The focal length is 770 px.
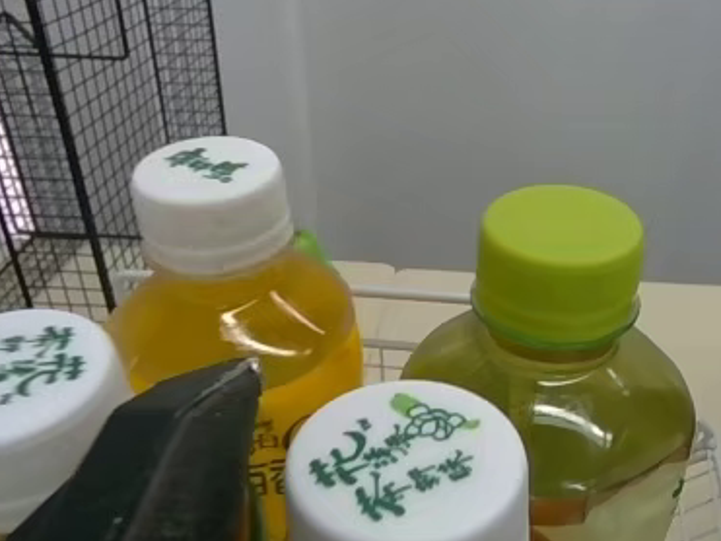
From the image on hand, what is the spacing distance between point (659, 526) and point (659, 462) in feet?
0.092

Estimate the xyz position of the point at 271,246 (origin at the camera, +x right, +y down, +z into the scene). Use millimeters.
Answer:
(-18, -5, 165)

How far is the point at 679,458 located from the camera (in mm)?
154

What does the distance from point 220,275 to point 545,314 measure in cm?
6.6

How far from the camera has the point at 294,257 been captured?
0.175m

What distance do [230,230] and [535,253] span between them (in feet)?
0.202

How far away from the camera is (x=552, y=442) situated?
14.1 centimetres

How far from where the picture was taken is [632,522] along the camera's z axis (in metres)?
0.155

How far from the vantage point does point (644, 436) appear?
14.5cm

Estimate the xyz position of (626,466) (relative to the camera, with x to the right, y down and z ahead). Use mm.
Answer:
(52, 38, 144)

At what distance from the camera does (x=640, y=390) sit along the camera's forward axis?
146mm

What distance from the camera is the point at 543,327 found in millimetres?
135

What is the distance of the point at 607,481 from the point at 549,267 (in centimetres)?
4.7

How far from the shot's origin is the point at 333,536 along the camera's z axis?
3.37 inches

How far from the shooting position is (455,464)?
0.094 meters

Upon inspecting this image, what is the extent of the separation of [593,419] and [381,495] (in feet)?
0.219

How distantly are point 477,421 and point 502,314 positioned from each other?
0.131 ft

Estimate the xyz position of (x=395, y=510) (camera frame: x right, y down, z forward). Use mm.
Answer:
(4, 28, 88)
